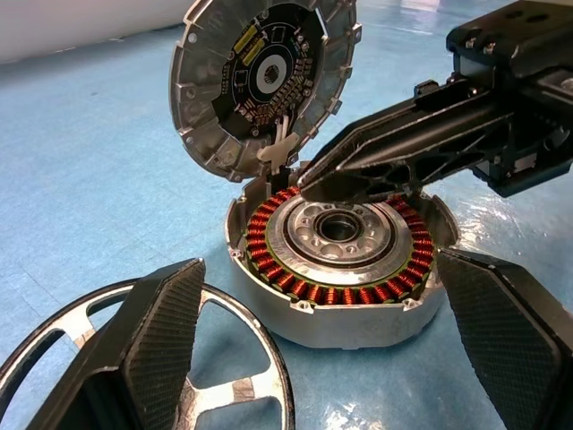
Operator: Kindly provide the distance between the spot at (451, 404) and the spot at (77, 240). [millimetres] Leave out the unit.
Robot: 178
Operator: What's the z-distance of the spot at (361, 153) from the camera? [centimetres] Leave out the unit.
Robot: 11.9
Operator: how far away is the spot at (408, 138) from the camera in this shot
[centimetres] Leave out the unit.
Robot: 11.6
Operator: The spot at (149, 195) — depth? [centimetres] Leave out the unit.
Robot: 20.2
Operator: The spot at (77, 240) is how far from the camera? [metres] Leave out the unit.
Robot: 0.175
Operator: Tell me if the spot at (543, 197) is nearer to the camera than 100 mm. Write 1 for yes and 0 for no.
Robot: 0
